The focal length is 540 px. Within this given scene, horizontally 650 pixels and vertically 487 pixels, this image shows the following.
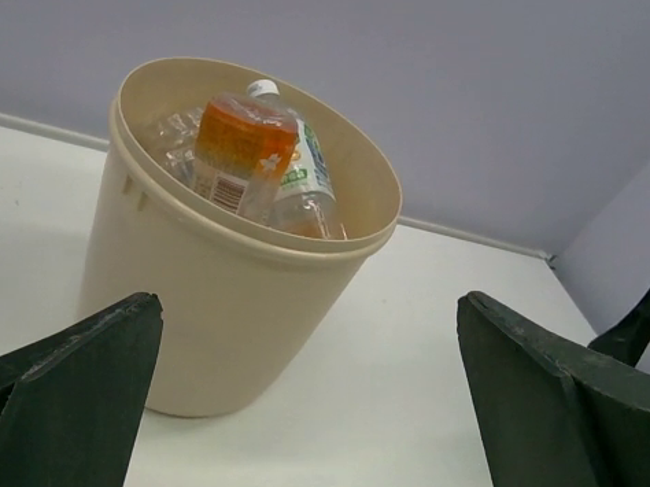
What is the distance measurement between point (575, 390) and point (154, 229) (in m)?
0.31

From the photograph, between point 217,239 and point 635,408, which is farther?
point 217,239

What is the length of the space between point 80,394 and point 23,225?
0.54m

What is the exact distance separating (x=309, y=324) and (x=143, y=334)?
0.30m

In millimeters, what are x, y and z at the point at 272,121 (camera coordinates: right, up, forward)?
(-34, 79, 347)

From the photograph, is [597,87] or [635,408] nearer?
[635,408]

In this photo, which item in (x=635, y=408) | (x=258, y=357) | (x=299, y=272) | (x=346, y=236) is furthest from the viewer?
(x=346, y=236)

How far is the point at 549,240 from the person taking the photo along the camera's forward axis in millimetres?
1102

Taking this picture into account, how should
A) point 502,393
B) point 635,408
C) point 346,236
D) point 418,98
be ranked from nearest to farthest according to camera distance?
point 635,408 → point 502,393 → point 346,236 → point 418,98

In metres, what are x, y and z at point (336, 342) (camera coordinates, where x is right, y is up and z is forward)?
(0.014, -0.117, 0.637)

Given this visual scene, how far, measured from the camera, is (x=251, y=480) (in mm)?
466

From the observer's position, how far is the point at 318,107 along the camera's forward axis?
51.2cm

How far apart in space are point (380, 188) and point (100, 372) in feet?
1.25

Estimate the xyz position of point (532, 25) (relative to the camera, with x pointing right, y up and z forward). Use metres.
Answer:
(0.300, 0.315, 0.766)

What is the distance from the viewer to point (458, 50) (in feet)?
2.53

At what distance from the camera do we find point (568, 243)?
111.7cm

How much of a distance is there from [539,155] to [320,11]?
47.9cm

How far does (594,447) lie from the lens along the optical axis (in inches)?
3.01

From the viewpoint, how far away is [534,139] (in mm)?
910

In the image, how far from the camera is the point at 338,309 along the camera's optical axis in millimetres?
683

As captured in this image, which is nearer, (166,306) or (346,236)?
(166,306)

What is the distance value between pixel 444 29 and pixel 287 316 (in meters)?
0.53

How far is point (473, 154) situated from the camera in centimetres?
90.7
